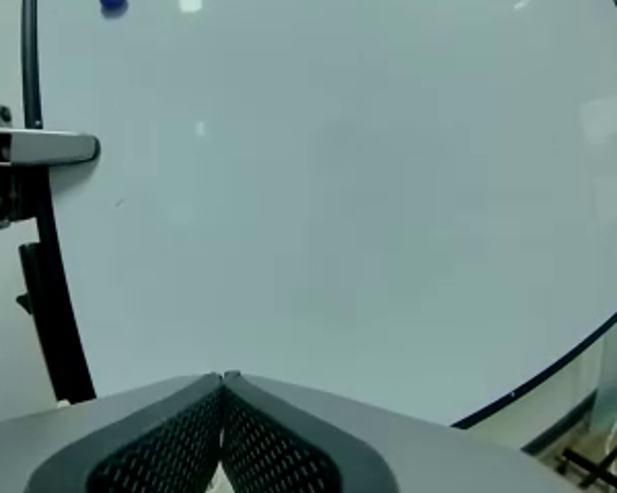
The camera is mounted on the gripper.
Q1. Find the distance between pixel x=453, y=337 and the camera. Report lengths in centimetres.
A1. 36.6 centimetres or so.

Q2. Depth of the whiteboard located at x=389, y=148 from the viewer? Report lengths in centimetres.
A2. Approximately 30.9 centimetres.

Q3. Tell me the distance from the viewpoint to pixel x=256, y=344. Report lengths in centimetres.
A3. 28.8 centimetres from the camera.

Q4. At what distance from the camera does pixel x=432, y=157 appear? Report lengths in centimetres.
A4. About 32.6 centimetres from the camera.

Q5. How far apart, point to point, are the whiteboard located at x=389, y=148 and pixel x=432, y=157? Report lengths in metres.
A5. Around 0.053 metres.

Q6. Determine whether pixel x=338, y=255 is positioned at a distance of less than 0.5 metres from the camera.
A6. yep

